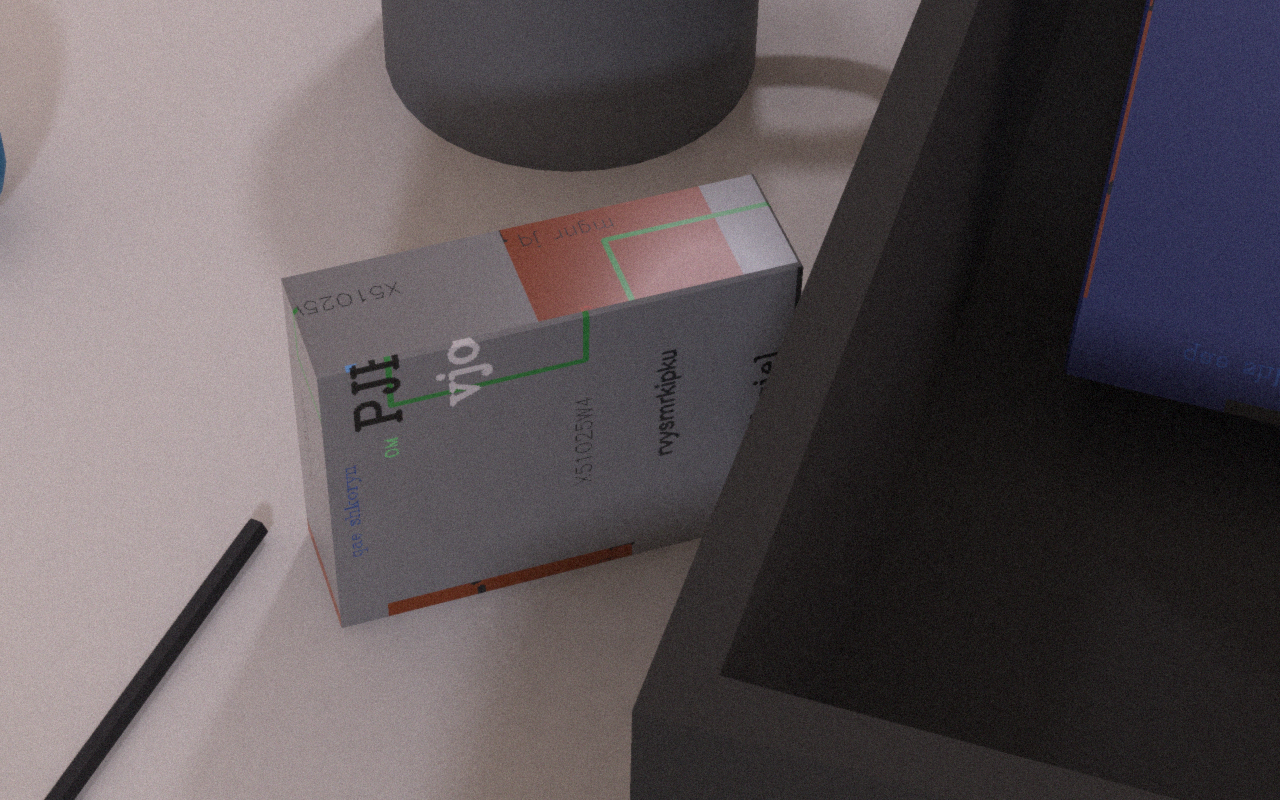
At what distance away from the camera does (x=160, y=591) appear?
1.823ft

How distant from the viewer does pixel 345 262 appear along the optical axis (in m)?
0.62

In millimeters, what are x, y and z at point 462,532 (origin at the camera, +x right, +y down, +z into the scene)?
(-34, 26, 540)

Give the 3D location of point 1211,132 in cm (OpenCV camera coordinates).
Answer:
(10.9, -5.1, 53.5)

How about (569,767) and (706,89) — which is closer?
(569,767)

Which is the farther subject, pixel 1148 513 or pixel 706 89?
pixel 706 89

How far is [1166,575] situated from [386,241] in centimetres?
18.8

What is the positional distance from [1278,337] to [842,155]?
135mm

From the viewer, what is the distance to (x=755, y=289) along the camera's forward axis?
1.700 ft

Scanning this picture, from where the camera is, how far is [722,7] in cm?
62.7

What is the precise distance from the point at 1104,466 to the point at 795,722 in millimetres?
206

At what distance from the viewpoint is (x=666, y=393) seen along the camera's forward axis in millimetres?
531

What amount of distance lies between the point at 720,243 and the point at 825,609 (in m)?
0.07

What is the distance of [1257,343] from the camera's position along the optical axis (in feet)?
1.79

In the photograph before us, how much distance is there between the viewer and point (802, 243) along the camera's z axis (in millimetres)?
626

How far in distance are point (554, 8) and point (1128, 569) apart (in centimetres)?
17.2

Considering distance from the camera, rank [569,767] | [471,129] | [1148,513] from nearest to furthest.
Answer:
[569,767], [1148,513], [471,129]

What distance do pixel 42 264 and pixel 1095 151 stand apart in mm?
240

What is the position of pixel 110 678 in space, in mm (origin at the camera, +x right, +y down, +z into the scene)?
(-102, 54, 541)

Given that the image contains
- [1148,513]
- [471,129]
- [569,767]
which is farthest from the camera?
[471,129]

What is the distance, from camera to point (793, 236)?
0.63 m

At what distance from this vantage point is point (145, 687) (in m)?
0.54
